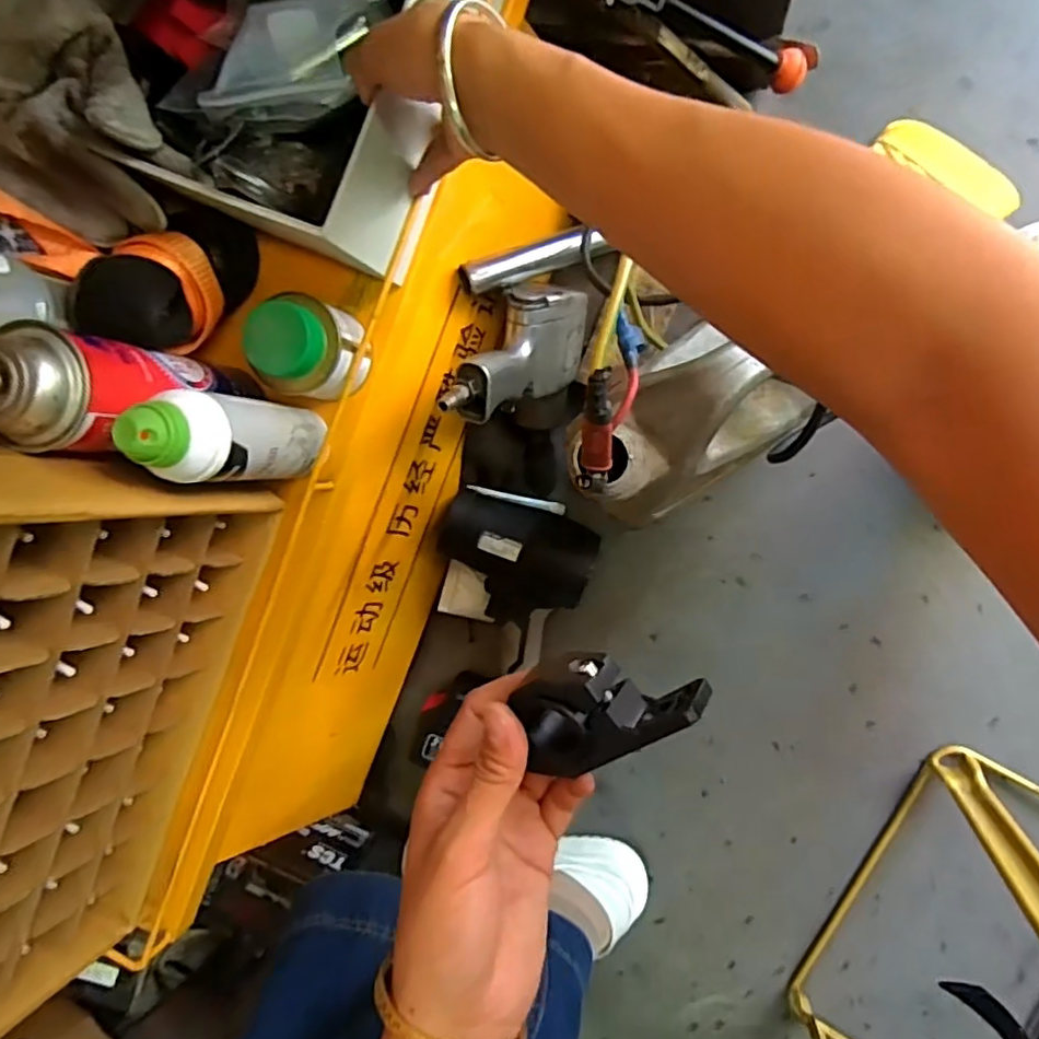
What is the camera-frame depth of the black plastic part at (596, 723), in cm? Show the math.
Edge pixels: (526, 761), (711, 687)
True size parallel to the image plane ≈ 7.3 cm
Size in pixels = √((711 − 526)² + (761 − 687)²) = 199 px
Focal length ≈ 660 px
Depth = focal length × true size / size in pixels = 660 × 7.3 / 199 = 24.2 cm
